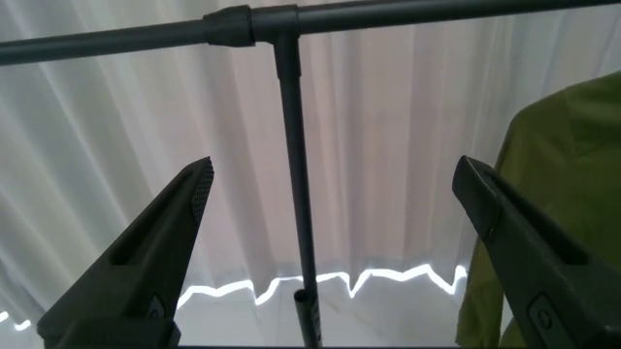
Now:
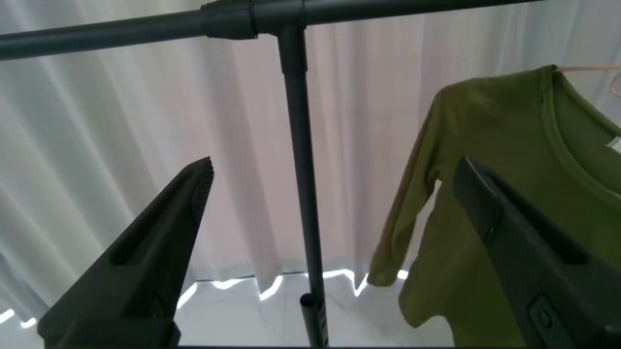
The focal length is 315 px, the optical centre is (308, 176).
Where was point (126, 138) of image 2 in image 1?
[124, 142]
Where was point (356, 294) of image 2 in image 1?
[351, 295]
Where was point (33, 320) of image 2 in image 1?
[27, 322]
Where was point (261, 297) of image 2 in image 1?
[256, 301]
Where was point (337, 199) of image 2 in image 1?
[331, 203]
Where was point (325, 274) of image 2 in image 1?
[320, 277]
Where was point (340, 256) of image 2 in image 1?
[335, 259]
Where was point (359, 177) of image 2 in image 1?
[353, 181]
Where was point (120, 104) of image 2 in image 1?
[118, 109]
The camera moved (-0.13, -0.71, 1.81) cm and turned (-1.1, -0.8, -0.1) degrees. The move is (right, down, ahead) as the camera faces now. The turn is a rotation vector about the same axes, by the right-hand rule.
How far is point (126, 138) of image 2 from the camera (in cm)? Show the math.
In image 1: (124, 142)
Lens distortion: small
Corrected for the turn = (124, 142) rotated by (1.1, 0.8, 0.1) degrees = (130, 136)
Shift in x = 130 − 126 = 4 px, too small to triangulate
Depth by eye ≈ 97.8 cm
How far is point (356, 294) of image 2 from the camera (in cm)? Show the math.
In image 1: (351, 295)
Lens distortion: small
Corrected for the turn = (351, 295) rotated by (1.1, 0.8, 0.1) degrees = (355, 288)
Shift in y = 288 − 294 = -6 px, too small to triangulate
Depth by eye ≈ 130.0 cm
